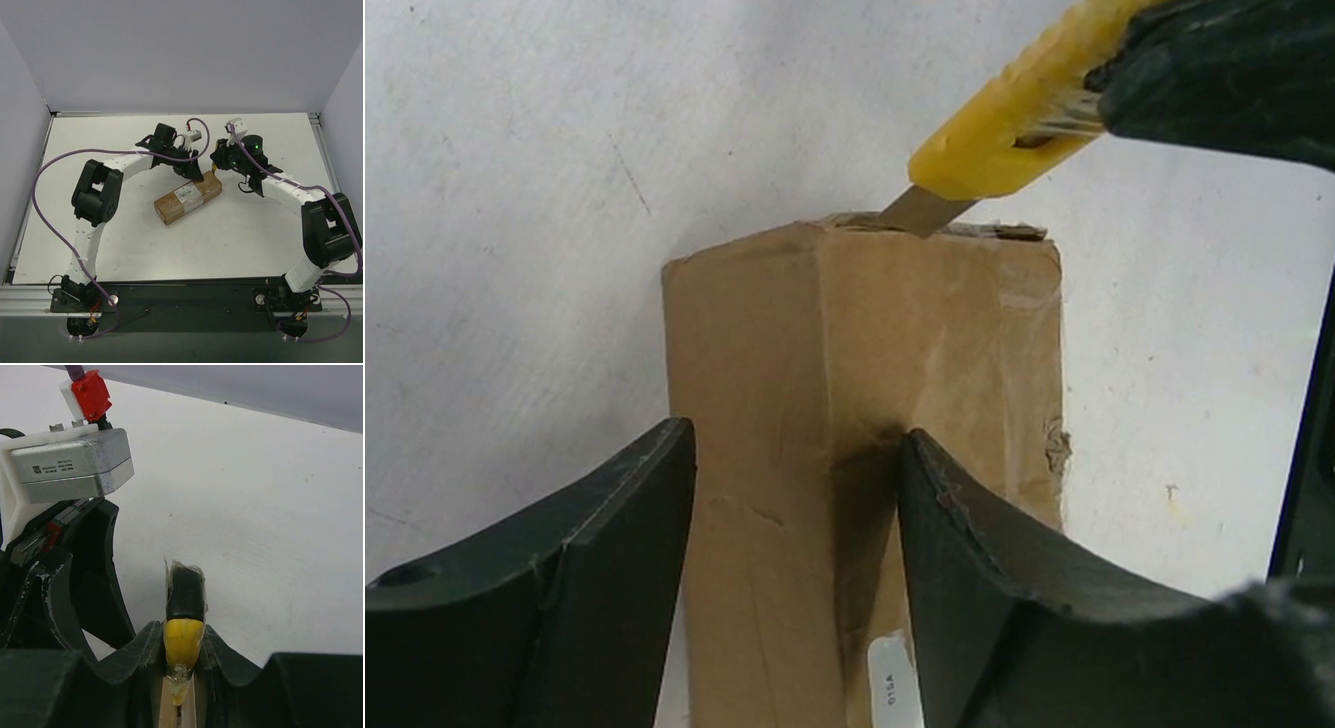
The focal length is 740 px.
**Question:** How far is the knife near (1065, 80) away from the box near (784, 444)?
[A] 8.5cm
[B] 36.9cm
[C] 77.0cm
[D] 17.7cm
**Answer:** A

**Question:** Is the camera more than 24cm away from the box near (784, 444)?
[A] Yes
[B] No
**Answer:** B

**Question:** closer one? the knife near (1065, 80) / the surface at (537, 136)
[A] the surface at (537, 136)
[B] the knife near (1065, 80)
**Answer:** B

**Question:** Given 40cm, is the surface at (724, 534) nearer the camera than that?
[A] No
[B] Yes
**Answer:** B

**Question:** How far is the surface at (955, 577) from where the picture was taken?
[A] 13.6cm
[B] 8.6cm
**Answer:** B

